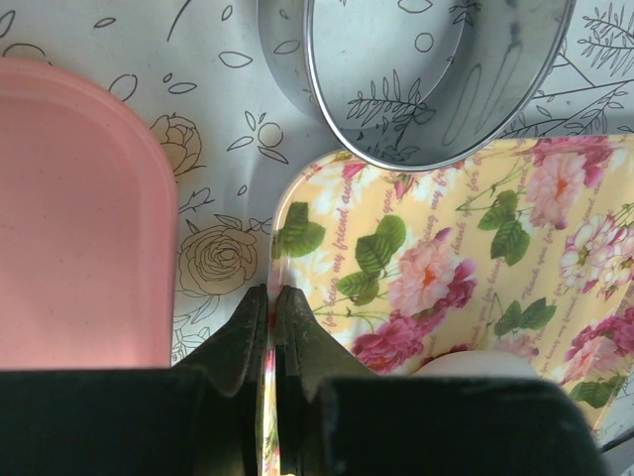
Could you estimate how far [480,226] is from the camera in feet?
0.564

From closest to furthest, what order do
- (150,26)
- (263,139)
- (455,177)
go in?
(150,26)
(263,139)
(455,177)

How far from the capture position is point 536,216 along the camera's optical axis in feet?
0.597

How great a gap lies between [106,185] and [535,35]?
11.8cm

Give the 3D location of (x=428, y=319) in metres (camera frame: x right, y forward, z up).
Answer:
(0.047, 0.183, -0.035)

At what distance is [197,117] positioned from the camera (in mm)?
116

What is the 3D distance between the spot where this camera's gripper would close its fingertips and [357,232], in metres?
0.036

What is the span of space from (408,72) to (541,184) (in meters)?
0.078

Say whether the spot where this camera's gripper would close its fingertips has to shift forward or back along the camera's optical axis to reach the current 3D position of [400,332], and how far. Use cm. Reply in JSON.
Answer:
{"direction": "forward", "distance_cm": 3.2}

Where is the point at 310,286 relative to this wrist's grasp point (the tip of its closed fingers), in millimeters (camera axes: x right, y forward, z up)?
(12, 4, 3)

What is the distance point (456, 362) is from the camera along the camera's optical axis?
19.6cm

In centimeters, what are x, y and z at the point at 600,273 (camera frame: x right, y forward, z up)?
(13.9, 22.0, -1.7)

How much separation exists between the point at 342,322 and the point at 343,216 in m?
0.045

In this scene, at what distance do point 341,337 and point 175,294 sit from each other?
0.067 m

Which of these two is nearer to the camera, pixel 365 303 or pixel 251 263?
pixel 251 263

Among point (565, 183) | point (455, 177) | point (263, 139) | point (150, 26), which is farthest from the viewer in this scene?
point (565, 183)

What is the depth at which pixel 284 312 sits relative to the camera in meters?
0.111

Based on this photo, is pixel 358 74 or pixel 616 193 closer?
pixel 358 74

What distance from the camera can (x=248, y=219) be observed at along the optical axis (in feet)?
0.446

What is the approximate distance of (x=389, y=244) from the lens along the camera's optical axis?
158mm

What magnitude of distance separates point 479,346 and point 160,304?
148 mm

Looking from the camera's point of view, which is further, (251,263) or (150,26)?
(251,263)

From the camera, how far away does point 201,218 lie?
130 mm

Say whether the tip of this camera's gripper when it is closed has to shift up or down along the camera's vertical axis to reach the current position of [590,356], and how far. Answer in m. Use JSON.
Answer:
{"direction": "down", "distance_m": 0.047}

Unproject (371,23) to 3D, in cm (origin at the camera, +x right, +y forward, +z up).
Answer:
(1.6, 12.4, 6.2)

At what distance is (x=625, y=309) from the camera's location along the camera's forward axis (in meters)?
0.241

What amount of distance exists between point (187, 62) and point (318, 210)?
59 mm
